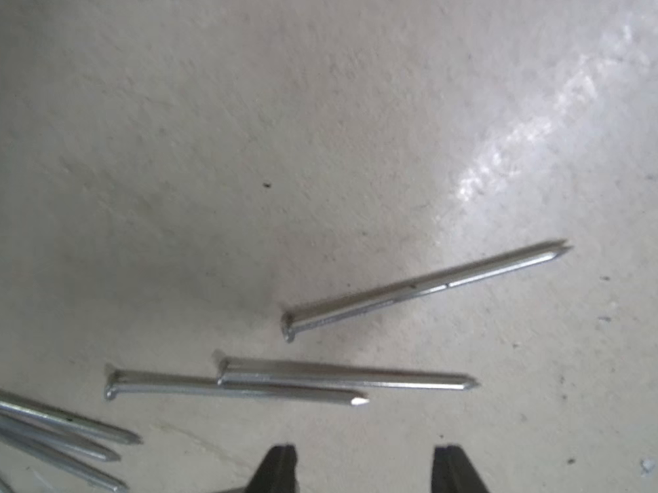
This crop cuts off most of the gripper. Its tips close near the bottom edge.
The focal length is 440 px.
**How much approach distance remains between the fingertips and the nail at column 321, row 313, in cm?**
Close to 3.2 centimetres.

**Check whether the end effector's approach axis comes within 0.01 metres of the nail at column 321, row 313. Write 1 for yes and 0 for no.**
0

